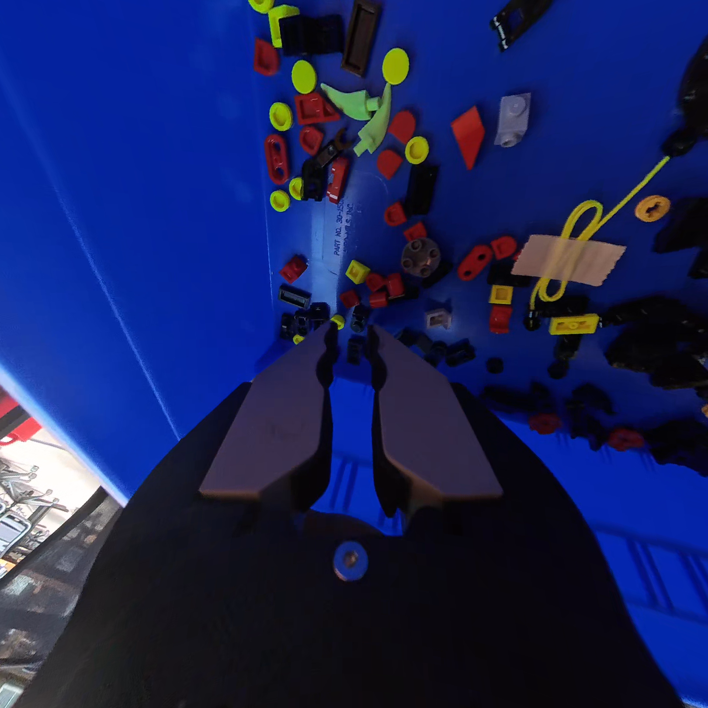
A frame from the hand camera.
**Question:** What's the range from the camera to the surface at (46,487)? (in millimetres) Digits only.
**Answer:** 3416

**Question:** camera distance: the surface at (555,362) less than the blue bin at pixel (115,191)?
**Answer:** No.

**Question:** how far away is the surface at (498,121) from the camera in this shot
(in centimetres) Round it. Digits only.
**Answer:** 9

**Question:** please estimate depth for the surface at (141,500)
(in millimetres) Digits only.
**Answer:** 62

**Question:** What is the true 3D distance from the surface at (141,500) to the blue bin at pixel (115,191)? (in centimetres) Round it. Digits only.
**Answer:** 7

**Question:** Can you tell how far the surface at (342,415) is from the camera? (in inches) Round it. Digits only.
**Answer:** 7

